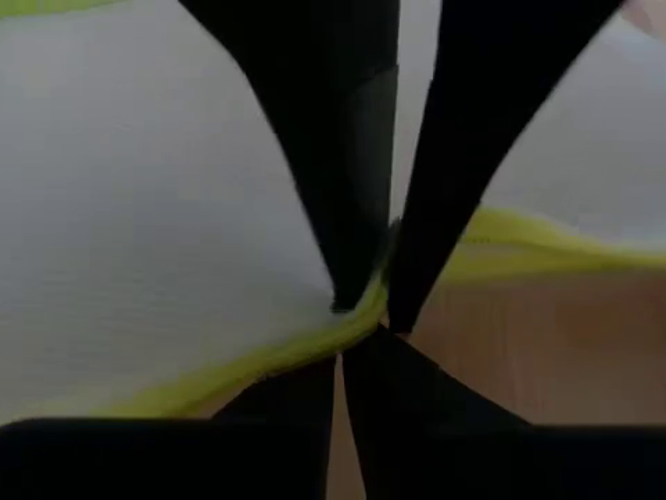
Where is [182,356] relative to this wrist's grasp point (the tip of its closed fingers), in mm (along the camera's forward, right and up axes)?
(28, -47, -14)

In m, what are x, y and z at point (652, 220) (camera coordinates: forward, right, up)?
(0.171, 0.113, 0.011)

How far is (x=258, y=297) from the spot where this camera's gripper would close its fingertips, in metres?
0.05

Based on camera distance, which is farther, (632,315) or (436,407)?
(632,315)

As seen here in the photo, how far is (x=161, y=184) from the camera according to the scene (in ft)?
0.55

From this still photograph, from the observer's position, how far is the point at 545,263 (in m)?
0.16

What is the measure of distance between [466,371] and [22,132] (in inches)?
7.62

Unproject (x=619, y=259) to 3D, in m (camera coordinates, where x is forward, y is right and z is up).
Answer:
(0.163, 0.097, -0.003)

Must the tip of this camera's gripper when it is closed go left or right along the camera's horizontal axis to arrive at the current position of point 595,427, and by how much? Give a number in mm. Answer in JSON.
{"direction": "right", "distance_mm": 21}

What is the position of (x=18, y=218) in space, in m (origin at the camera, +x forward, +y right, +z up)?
(0.157, -0.117, 0.012)

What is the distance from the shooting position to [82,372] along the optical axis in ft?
0.44

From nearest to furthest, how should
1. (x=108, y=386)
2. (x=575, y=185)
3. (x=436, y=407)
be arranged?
(x=436, y=407)
(x=108, y=386)
(x=575, y=185)

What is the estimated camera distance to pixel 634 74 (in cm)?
20.5

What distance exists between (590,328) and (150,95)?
7.47 inches

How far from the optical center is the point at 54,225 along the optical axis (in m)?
0.16

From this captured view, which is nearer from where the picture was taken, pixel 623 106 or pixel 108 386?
pixel 108 386

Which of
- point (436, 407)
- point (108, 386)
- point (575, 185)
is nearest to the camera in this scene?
point (436, 407)

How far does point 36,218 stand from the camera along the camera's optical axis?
0.16 meters

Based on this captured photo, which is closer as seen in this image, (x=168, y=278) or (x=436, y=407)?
(x=436, y=407)

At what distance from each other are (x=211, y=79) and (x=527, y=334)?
0.16 meters

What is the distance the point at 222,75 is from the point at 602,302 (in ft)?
0.56

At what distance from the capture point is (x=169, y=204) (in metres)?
0.16

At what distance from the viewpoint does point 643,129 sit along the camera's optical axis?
7.50 inches

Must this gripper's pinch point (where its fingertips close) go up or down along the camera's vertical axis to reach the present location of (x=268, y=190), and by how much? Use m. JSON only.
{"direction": "up", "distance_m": 0.041}

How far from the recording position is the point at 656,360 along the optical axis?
150 millimetres

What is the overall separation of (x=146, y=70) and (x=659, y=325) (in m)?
0.22

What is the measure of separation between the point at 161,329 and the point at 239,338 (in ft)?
0.08
